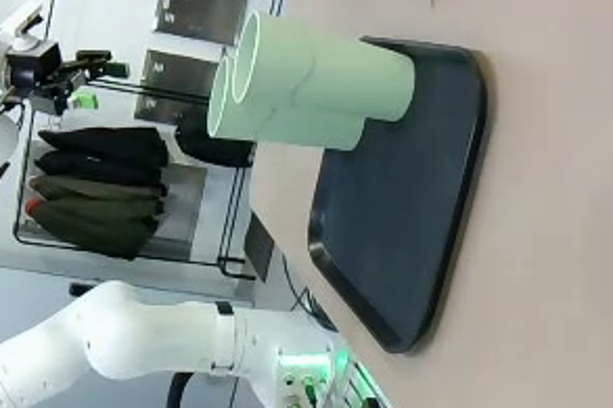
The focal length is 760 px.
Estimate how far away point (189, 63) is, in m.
4.49
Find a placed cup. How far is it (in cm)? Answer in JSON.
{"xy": [293, 65], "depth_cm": 65.0}
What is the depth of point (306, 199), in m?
0.98
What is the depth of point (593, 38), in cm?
44.3
